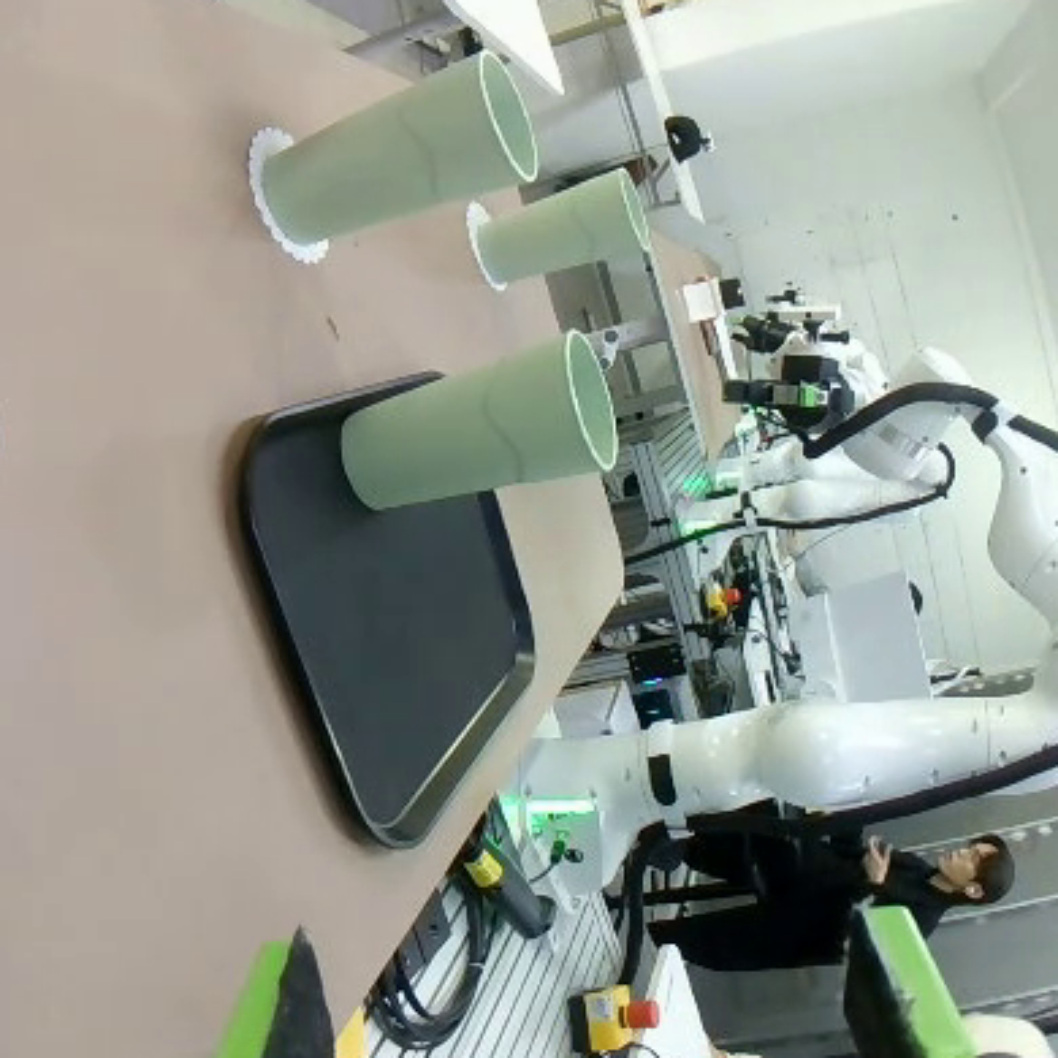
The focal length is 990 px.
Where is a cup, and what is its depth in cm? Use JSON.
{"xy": [516, 419], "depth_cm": 55.3}
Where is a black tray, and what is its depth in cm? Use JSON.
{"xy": [400, 614], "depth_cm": 63.3}
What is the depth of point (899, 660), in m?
2.552
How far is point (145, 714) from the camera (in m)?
0.395
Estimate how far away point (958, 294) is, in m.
4.790
